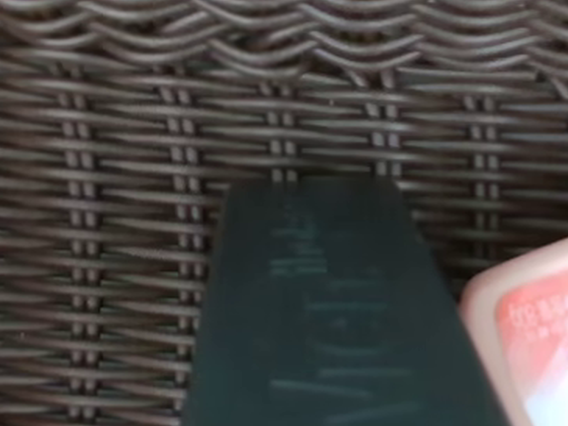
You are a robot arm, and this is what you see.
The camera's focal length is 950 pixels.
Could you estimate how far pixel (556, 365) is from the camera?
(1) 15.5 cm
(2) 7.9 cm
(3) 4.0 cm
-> 1
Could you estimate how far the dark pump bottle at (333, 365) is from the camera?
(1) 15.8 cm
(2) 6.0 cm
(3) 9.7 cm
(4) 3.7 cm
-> 3
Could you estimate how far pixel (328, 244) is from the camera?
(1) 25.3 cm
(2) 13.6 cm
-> 2
